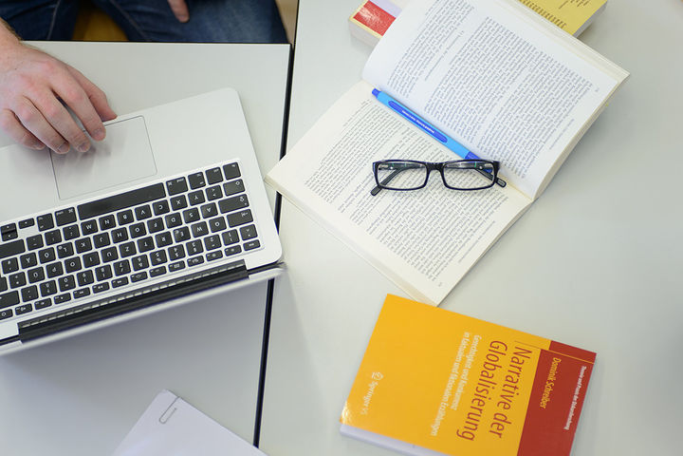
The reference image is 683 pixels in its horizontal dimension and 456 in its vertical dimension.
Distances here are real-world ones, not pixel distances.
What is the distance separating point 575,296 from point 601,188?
16 cm

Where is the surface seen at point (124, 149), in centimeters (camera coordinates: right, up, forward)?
(-31, 11, 83)

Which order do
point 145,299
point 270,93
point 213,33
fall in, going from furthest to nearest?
point 213,33 → point 270,93 → point 145,299

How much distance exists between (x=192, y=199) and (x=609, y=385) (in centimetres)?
59

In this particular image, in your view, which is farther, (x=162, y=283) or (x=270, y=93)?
(x=270, y=93)

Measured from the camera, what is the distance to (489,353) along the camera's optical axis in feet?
2.42

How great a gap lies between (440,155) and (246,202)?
0.28m

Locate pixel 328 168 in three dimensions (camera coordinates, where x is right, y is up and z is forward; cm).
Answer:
(-2, 8, 82)

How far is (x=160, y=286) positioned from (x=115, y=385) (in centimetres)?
17

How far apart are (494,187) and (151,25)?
0.78m

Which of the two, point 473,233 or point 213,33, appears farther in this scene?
point 213,33

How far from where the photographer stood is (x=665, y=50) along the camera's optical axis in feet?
2.84

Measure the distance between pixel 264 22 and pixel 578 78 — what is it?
67 centimetres

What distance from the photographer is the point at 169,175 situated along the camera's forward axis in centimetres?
81

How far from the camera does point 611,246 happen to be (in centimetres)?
78

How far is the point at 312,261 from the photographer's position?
0.80 metres

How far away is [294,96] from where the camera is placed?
2.87 ft

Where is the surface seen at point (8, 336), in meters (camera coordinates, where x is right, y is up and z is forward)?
(-0.41, -0.13, 0.71)

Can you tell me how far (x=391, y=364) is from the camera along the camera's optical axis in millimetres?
741

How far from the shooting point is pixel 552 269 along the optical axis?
779 mm

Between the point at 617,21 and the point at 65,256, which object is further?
the point at 617,21

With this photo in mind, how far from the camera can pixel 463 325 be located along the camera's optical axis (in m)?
0.75

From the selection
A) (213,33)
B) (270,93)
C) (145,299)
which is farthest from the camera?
(213,33)
